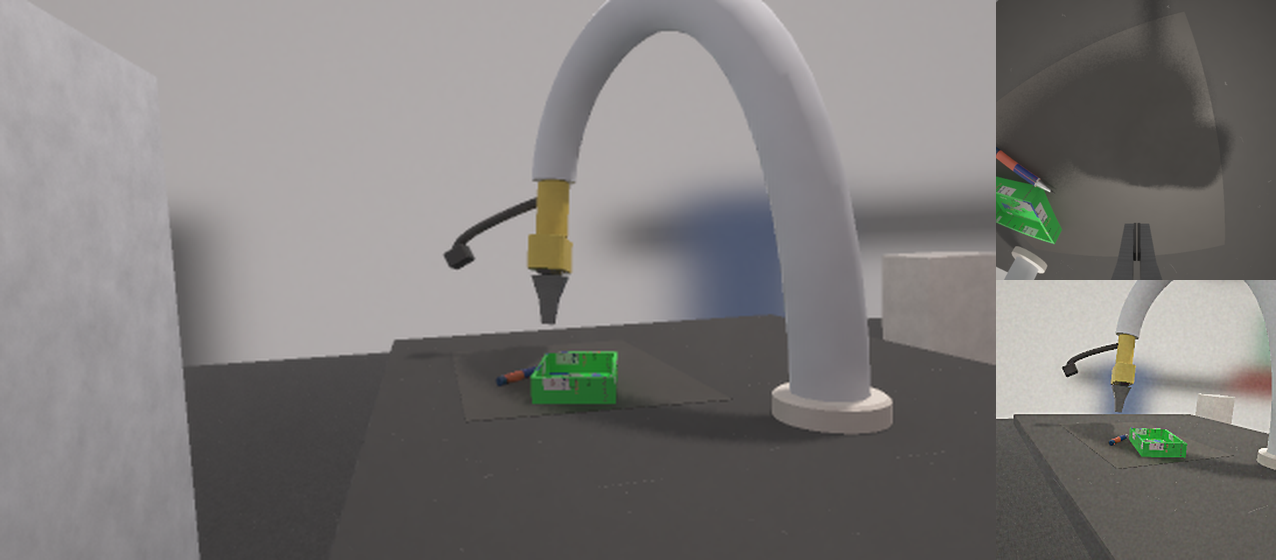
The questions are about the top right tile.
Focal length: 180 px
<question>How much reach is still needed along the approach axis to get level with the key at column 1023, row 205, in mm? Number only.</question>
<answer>53</answer>
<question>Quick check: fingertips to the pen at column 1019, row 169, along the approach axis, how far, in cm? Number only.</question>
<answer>5.2</answer>
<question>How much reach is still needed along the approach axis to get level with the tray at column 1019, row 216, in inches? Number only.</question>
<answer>2.3</answer>
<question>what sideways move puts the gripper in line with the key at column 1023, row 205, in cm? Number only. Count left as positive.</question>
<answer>+15.0</answer>
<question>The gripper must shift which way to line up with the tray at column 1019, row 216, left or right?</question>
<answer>left</answer>
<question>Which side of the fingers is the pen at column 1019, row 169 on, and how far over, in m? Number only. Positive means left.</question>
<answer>+0.126</answer>
